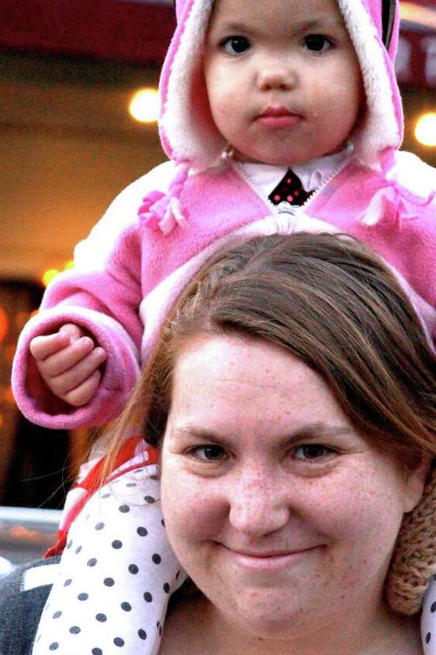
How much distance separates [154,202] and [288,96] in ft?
0.75

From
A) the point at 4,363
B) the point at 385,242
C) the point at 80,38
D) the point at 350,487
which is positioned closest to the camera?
the point at 350,487

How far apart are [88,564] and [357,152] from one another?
0.66 meters

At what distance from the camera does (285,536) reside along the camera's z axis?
5.32 feet

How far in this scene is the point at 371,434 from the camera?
1.67m

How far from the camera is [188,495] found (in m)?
1.65

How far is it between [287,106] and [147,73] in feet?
17.8

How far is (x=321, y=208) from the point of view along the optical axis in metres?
2.07

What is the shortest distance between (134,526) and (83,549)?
63 mm

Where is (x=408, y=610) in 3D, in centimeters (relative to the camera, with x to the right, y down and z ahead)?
(21, 31, 180)

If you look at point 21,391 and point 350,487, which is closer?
point 350,487

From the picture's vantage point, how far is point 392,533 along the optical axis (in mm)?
1707

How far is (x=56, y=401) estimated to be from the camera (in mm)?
2090

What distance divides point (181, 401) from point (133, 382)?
0.34m

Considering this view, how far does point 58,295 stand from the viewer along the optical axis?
211 cm

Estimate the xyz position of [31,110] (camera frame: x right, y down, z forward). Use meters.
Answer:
(-1.00, -1.17, 8.79)

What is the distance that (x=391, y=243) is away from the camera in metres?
2.04

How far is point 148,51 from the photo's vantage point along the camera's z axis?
6.88 meters

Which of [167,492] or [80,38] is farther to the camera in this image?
[80,38]

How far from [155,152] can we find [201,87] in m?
6.88

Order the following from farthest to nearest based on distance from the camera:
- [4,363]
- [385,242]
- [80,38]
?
[4,363]
[80,38]
[385,242]

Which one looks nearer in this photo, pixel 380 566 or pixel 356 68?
pixel 380 566

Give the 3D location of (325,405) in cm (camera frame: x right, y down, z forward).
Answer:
(11, 8, 165)
